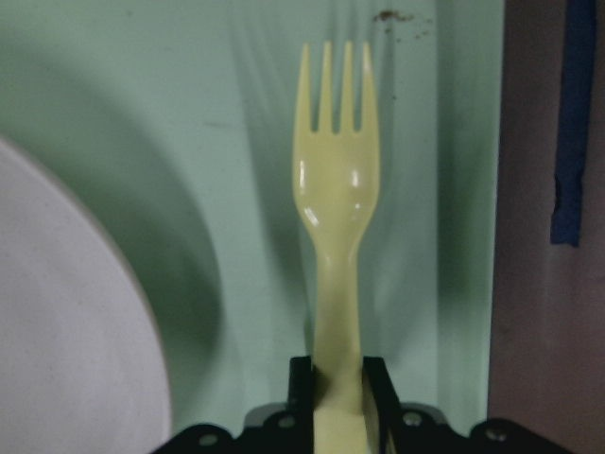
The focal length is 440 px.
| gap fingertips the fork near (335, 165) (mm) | 82 |
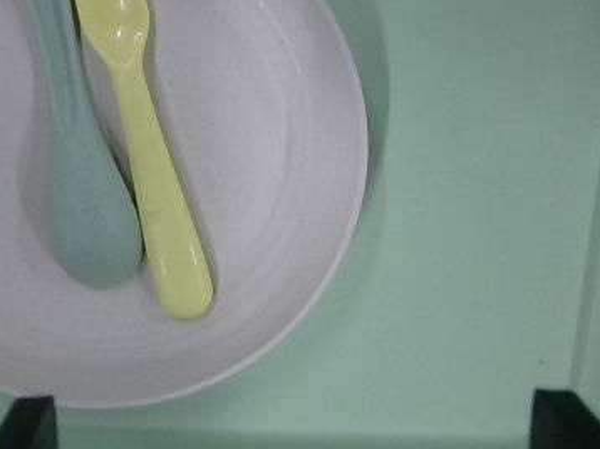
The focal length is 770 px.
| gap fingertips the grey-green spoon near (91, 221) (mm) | 157 |
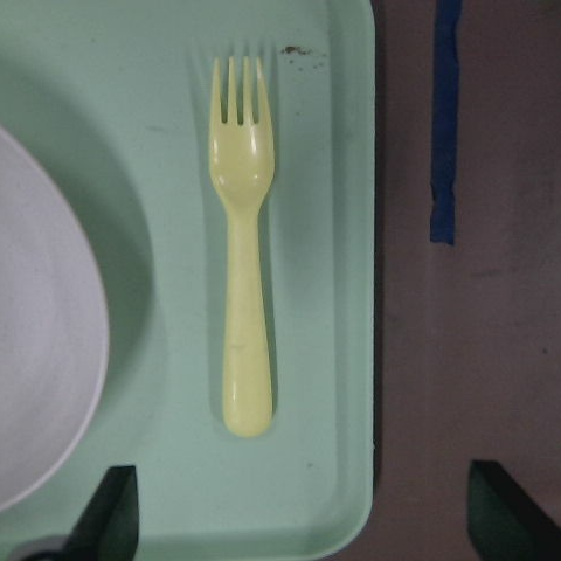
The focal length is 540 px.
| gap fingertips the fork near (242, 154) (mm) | 117 |
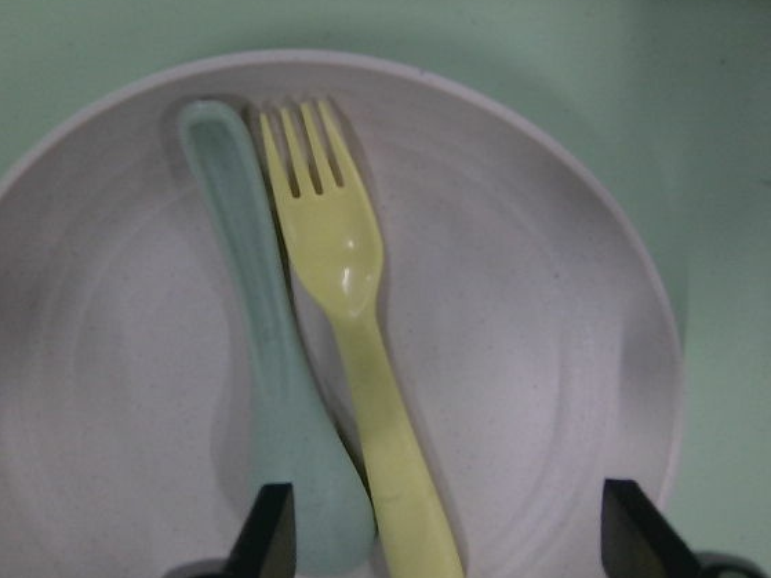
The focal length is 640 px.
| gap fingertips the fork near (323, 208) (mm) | 84 |
